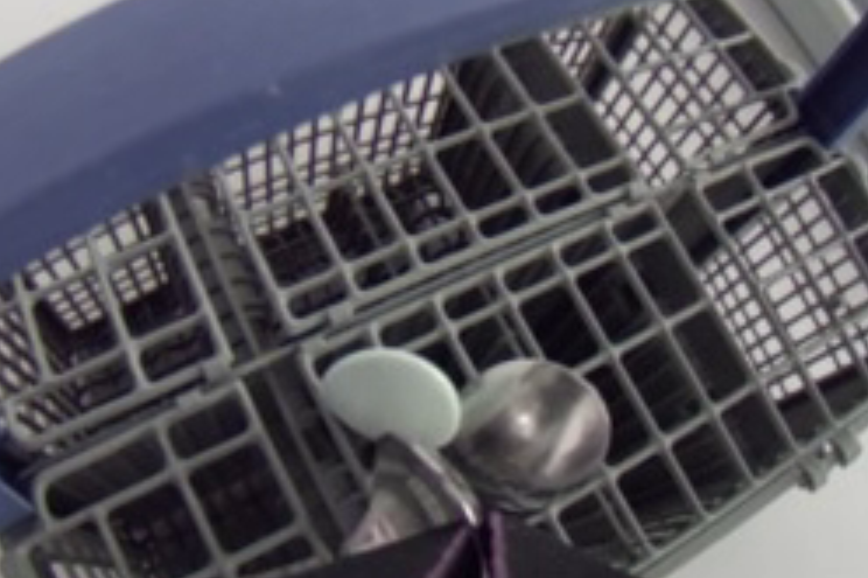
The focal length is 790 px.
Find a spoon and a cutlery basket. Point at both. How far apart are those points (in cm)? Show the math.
Spoon: pixel (530, 422), depth ≈ 13.6 cm
Cutlery basket: pixel (372, 1), depth ≈ 6.2 cm
Offset across the image ≈ 4.6 cm
Depth offset = 13.6 - 6.2 = 7.4 cm
Total distance = sqrt(offset across the image^2 + depth offset^2) = sqrt(4.6^2 + 7.4^2) = 8.7 cm
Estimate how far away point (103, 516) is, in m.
0.124
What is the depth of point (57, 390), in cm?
13.3
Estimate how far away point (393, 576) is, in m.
0.079
